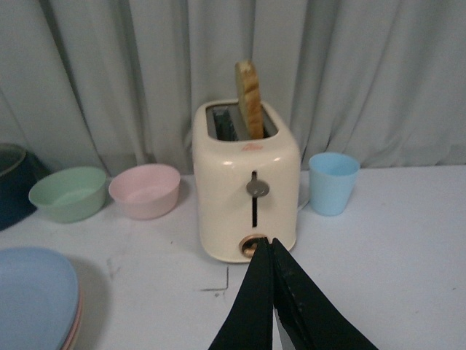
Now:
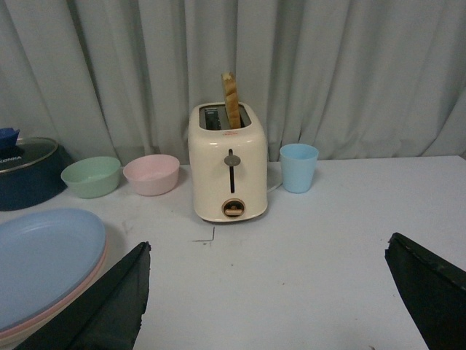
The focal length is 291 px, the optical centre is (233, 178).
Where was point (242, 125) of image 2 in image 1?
[264, 133]
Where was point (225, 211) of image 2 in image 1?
[244, 250]
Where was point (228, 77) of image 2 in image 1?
[248, 68]
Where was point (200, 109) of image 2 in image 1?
[207, 109]
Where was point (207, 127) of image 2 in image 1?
[217, 135]
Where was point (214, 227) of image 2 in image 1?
[228, 267]
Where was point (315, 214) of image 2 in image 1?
[357, 247]
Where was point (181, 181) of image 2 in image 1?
[183, 198]
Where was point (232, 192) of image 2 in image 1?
[254, 227]
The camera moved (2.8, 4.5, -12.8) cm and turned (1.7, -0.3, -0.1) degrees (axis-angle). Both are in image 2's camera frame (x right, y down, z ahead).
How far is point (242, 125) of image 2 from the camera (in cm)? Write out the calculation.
Match in image 1: (264, 133)
Lens distortion: small
With the camera's turn undone = (264, 133) rotated by (-1.7, 0.3, 0.1) degrees = (265, 142)
Shift in x = 265 − 242 = 23 px
Pixels from centre = 265 − 233 = 32 px
Depth = (focal length × move right − pixels from centre × move ahead) ÷ shift = (291 × 2.8 − 32 × (-12.8)) ÷ 23 = (814.8 − (-409.6)) ÷ 23 = 1224.4 ÷ 23 = 53.2 cm
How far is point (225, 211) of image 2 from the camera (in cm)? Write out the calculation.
Match in image 1: (244, 250)
Lens distortion: small
With the camera's turn undone = (244, 250) rotated by (-1.7, 0.3, 0.1) degrees = (245, 259)
Shift in y = 259 − 211 = 48 px
Pixels from centre = 259 − 178 = 81 px
Depth = (focal length × move down − pixels from centre × move ahead) ÷ shift = (291 × 4.5 − 81 × (-12.8)) ÷ 48 = (1309.5 − (-1036.8)) ÷ 48 = 2346.3 ÷ 48 = 48.9 cm
